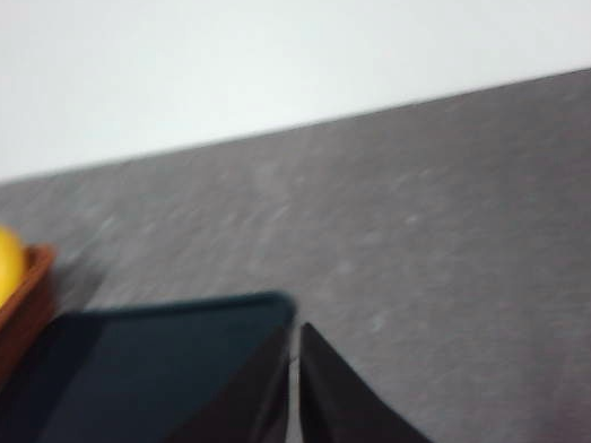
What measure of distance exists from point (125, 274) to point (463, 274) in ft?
1.188

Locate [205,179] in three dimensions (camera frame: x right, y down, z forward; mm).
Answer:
(-126, -59, 710)

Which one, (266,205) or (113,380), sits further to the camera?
(266,205)

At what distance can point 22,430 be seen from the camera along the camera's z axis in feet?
1.387

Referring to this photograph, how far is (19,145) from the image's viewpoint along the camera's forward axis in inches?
34.44

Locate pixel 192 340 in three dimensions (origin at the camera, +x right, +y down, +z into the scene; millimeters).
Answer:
(-91, 105, 449)

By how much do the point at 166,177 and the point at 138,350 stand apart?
0.346 metres

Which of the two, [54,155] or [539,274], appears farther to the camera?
[54,155]

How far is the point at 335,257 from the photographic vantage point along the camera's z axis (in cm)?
48.9

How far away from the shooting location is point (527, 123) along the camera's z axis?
58.3 cm

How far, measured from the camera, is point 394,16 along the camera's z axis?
653 millimetres

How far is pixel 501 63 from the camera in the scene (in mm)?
665

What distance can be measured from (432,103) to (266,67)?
23.6 cm

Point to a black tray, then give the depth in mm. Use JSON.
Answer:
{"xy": [137, 383], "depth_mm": 428}

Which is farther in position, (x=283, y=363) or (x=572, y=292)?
(x=572, y=292)

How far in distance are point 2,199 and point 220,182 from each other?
0.439 metres

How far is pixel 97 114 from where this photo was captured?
81.4 centimetres

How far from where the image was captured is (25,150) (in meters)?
0.880
